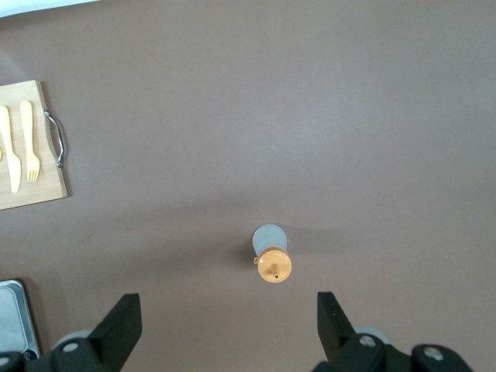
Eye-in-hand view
what's the side-to-side gap from the fingers to the bottle at (272, 254)
(Unit: millimeters)
=> Right: 49 millimetres
Suppose you drive the end effector forward by 500 millimetres. Would you still come up short of the bottle at (272, 254)?
=> No
